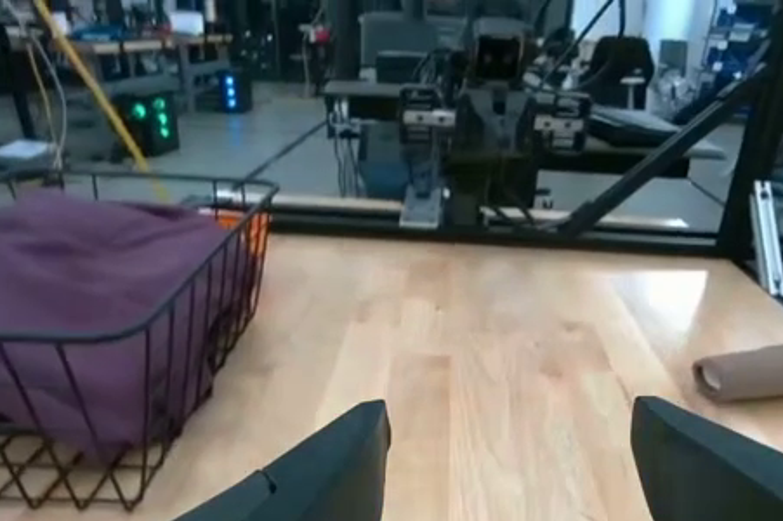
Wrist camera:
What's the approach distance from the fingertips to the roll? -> 301 mm.
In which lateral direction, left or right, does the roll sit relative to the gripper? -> Right.
